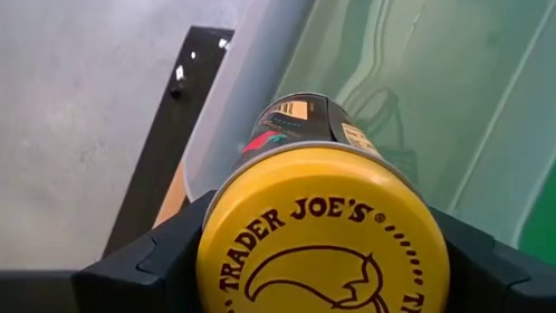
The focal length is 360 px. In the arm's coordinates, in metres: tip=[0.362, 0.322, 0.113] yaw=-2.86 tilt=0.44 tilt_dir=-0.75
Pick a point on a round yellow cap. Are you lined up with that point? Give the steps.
Round yellow cap: pixel (323, 258)
Spot straight below the gripper: (295, 209)
Error right in the image ≈ 0.012 m
Error up in the image ≈ -0.002 m
Image right, in the arm's axes = (cos(yaw), sin(yaw)) = (cos(-2.86), sin(-2.86)) = (-0.961, -0.278)
Image up, in the arm's axes = (-sin(yaw), cos(yaw)) = (0.278, -0.961)
Move = error right · image right + error up · image up = 0.012 · (-0.961, -0.278) + (-0.002) · (0.278, -0.961) = (-0.012, -0.001) m
New position = tip + move = (0.362, 0.322) + (-0.012, -0.001) = (0.350, 0.321) m
Distance to move = √((-0.012)² + (-0.001)²) = 0.012 m
Lined up (within 0.02 m)? 0.012 < 0.02, so yes
